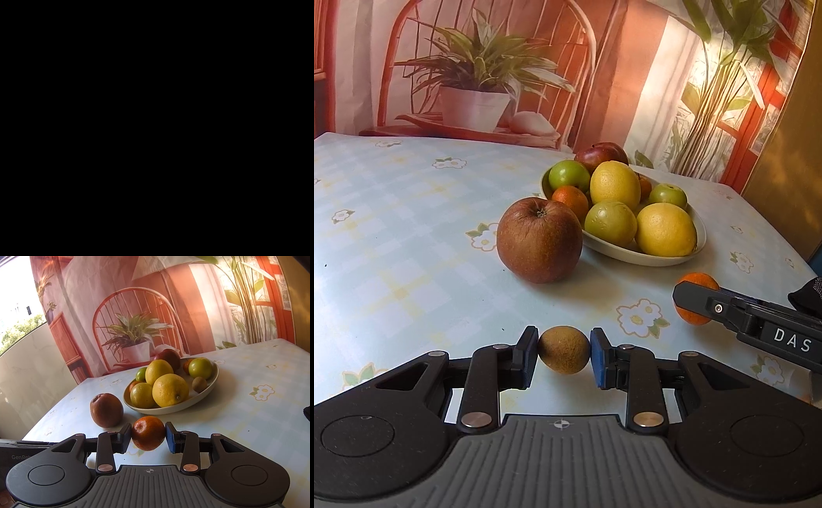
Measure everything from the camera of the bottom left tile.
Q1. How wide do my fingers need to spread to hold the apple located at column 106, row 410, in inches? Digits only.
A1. 2.3

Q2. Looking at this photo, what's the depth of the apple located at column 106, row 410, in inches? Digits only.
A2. 9.1

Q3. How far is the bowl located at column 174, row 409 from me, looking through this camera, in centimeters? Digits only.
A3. 20.4

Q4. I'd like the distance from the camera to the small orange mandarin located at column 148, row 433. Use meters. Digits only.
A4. 0.118

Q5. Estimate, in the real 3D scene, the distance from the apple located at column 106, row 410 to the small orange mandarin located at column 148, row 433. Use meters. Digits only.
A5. 0.133

